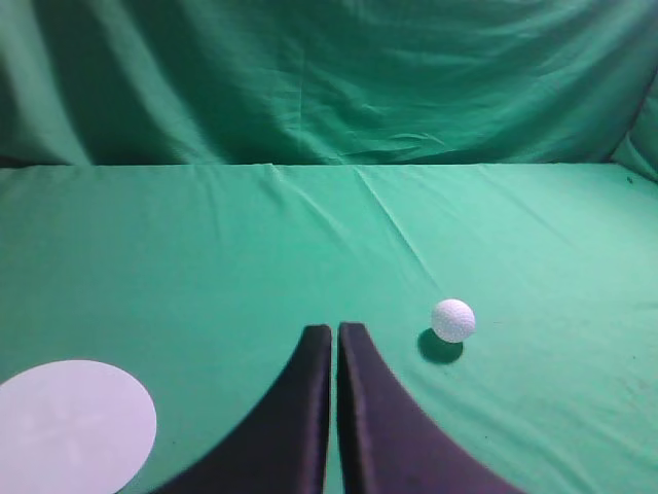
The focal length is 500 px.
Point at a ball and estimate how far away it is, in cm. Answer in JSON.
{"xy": [453, 318], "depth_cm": 45.9}
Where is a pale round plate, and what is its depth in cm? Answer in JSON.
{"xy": [78, 422], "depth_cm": 35.5}
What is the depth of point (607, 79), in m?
0.863
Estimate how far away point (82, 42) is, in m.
0.618
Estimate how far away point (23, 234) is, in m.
0.530
